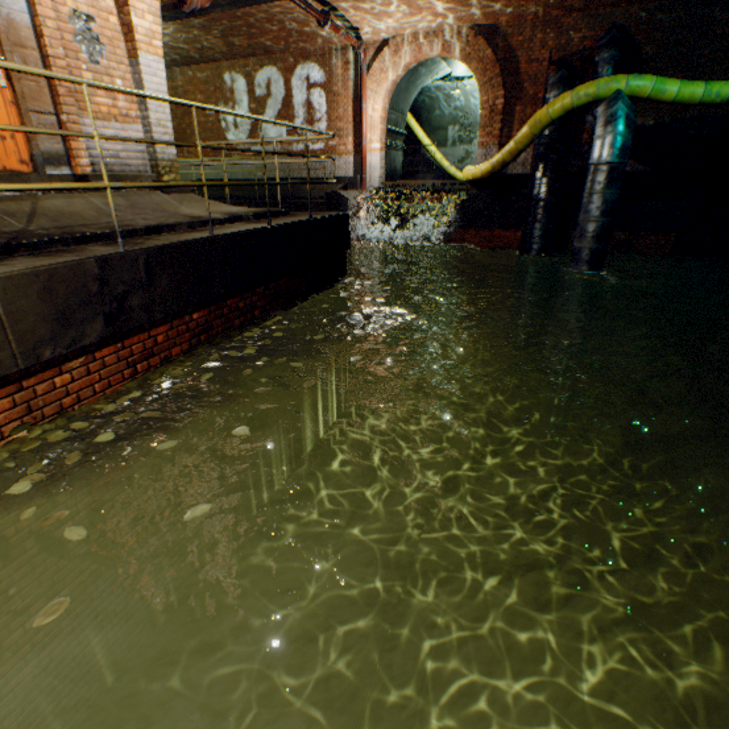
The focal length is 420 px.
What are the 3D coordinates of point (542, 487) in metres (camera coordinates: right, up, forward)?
(3.75, -2.60, 8.96)

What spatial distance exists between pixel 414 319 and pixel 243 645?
1052cm

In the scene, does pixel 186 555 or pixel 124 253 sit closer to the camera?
pixel 124 253

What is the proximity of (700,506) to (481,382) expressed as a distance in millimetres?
5617

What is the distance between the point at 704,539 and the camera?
7436mm

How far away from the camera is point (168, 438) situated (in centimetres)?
464

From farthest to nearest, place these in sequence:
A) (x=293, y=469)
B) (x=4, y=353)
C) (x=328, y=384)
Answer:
(x=328, y=384)
(x=293, y=469)
(x=4, y=353)

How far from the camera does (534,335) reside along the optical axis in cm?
1146

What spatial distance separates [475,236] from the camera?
39.8 feet

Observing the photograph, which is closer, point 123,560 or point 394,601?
point 123,560

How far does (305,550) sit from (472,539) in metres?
2.95

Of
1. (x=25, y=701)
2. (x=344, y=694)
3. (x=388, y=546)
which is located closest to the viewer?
(x=25, y=701)

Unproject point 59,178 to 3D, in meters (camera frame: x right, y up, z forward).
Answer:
(-3.83, 2.33, 5.24)

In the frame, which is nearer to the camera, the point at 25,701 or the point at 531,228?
the point at 25,701

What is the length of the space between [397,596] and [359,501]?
6.16 ft

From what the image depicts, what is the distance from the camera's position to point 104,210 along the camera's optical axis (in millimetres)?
5370

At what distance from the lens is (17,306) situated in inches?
118

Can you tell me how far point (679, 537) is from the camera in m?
7.61

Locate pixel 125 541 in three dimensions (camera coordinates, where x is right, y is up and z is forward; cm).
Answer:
(-248, -184, 426)

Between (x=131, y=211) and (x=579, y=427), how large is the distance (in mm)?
10548

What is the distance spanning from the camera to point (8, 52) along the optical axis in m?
4.57

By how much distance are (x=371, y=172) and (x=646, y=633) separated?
1409 cm

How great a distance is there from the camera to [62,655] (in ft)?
12.3
